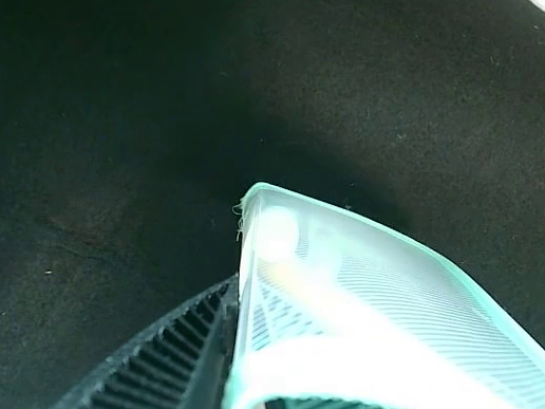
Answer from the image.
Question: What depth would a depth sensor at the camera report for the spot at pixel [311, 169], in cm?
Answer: Roughly 20.6 centimetres

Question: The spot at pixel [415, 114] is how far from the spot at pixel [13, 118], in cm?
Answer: Roughly 16.5 centimetres

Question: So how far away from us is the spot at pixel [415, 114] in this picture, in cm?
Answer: Roughly 20.8 centimetres

